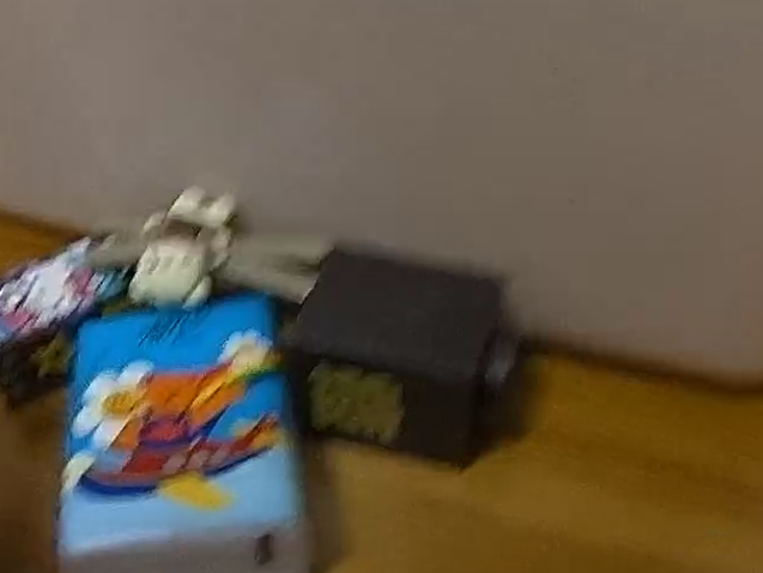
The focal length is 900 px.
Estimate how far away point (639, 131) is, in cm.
15.8
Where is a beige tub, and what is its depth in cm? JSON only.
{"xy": [625, 42], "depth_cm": 14.4}
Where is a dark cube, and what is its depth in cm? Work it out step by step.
Location: (399, 356)
Opposite edges: (286, 328), (513, 379)
Apparent size = √((513 − 286)² + (379 − 328)²) = 233 px
Real size ≈ 4.8 cm
Depth = focal length × real size ÷ apparent size = 900 × 4.8 ÷ 233 = 18.5 cm
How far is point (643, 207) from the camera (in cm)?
17.2
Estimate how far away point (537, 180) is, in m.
0.174
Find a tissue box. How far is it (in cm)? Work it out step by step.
Location: (180, 453)
Opposite edges: (66, 464), (292, 434)
Apparent size = √((292 − 66)² + (464 − 434)²) = 228 px
Real size ≈ 4.7 cm
Depth = focal length × real size ÷ apparent size = 900 × 4.7 ÷ 228 = 18.6 cm
